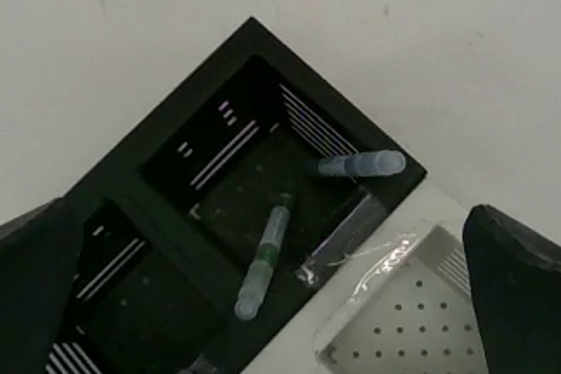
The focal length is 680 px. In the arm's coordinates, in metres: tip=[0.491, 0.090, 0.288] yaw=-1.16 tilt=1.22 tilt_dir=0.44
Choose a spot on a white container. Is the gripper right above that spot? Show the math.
White container: at (315, 362)
Where the gripper would land: (310, 292)
Gap right in the picture ≈ 0.002 m
Gap up in the picture ≈ -0.027 m
Picture right, in the arm's axes = (cos(yaw), sin(yaw)) = (cos(-1.16), sin(-1.16)) = (0.399, -0.917)
Picture up, in the arm's axes = (-sin(yaw), cos(yaw)) = (0.917, 0.399)
Move = gap right * picture right + gap up * picture up = 0.002 * (0.399, -0.917) + (-0.027) * (0.917, 0.399) = (-0.024, -0.013) m
Goal = tip + move = (0.491, 0.090) + (-0.024, -0.013) = (0.467, 0.077) m
Distance to move = sqrt((-0.024)^2 + (-0.013)^2) = 0.027 m
Lined up (within 0.02 m)? 0.027 >= 0.02, so no
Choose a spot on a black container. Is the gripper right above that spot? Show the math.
Black container: at (160, 115)
Where the gripper would land: (310, 292)
Gap right in the picture ≈ -0.066 m
Gap up in the picture ≈ 0.077 m
Picture right, in the arm's axes = (cos(yaw), sin(yaw)) = (cos(-1.16), sin(-1.16)) = (0.399, -0.917)
Picture up, in the arm's axes = (-sin(yaw), cos(yaw)) = (0.917, 0.399)
Move = gap right * picture right + gap up * picture up = -0.066 * (0.399, -0.917) + 0.077 * (0.917, 0.399) = (0.044, 0.091) m
Goal = tip + move = (0.491, 0.090) + (0.044, 0.091) = (0.535, 0.181) m
Distance to move = sqrt(0.044^2 + 0.091^2) = 0.101 m
Lined up (within 0.02 m)? 0.101 >= 0.02, so no
